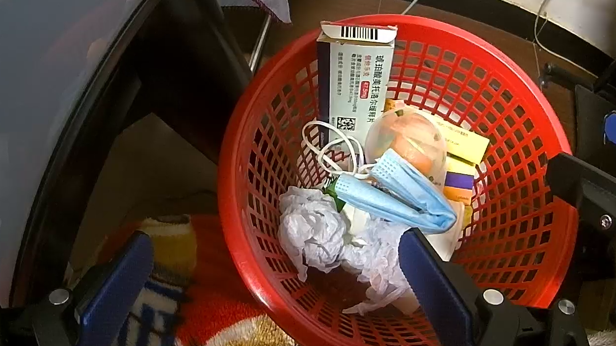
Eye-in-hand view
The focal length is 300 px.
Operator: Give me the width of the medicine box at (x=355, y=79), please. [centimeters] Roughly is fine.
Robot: Width-wise, the medicine box at (x=355, y=79) comes in at 4 centimeters.
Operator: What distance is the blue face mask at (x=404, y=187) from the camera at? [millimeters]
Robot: The camera sees the blue face mask at (x=404, y=187) at a depth of 168 millimeters.
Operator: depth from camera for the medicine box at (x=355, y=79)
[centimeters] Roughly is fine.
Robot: The medicine box at (x=355, y=79) appears at a camera distance of 18 centimeters.
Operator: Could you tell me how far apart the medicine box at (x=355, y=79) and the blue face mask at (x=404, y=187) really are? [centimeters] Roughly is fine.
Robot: The blue face mask at (x=404, y=187) lies at a distance from the medicine box at (x=355, y=79) of about 7 centimeters.
